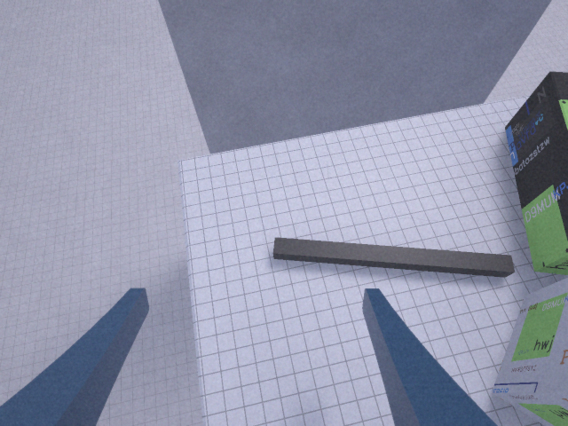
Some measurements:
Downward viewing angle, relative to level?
Approx. 63 deg.
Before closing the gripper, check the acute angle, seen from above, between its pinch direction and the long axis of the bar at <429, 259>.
Approx. 5 deg.
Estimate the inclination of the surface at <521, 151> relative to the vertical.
Approx. 0 deg.
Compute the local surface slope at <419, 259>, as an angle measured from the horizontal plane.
Approx. 1 deg.
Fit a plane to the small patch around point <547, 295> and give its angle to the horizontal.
Approx. 90 deg.
